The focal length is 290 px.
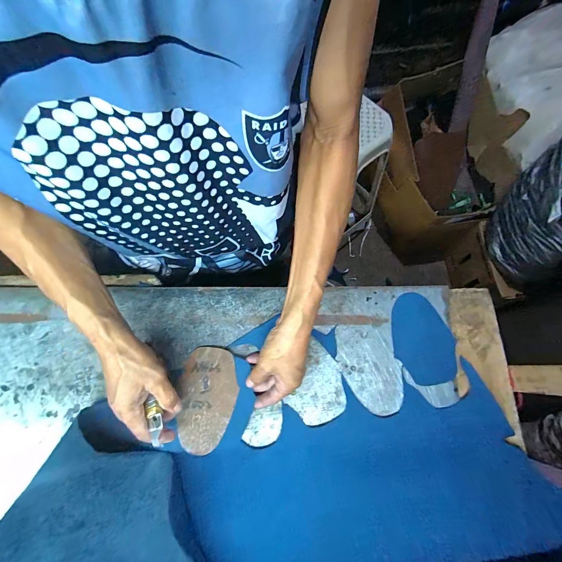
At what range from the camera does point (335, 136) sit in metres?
0.311

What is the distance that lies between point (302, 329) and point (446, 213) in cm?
136.0

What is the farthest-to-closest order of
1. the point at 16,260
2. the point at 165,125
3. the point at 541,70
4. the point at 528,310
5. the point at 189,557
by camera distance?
1. the point at 541,70
2. the point at 528,310
3. the point at 189,557
4. the point at 16,260
5. the point at 165,125

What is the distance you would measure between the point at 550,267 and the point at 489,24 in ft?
3.263

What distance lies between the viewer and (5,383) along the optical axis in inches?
16.22

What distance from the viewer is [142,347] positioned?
34.5 cm

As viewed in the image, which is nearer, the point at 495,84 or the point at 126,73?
the point at 126,73

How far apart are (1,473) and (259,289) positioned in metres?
0.428

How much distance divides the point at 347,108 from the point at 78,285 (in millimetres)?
346

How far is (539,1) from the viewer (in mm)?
1175

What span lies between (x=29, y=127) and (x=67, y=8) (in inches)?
3.23

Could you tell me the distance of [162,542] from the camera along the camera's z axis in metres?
0.358

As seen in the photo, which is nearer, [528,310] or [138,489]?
[138,489]

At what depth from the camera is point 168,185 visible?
0.263 metres

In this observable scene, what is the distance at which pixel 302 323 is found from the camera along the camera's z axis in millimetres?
342

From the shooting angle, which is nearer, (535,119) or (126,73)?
(126,73)

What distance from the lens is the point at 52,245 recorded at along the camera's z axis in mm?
321

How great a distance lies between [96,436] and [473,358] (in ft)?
1.760

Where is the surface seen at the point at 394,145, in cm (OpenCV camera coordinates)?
(48.9, -58.2, 123.8)

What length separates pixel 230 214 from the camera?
35.3cm

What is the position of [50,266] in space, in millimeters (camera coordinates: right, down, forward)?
(-253, -16, 317)

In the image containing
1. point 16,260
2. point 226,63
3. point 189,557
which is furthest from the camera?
point 189,557

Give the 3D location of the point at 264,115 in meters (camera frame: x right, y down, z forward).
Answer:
(-0.013, -0.126, 0.219)
